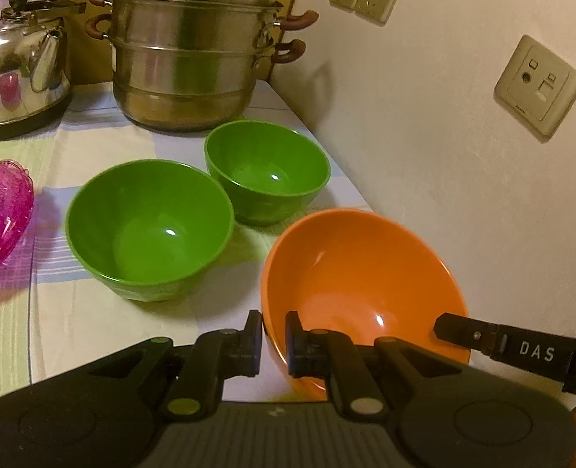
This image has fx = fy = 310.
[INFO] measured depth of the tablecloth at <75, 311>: 241 mm
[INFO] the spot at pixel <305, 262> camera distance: 222 mm
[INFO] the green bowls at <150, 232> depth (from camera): 306 mm
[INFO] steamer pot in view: yes
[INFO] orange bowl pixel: <359, 278>
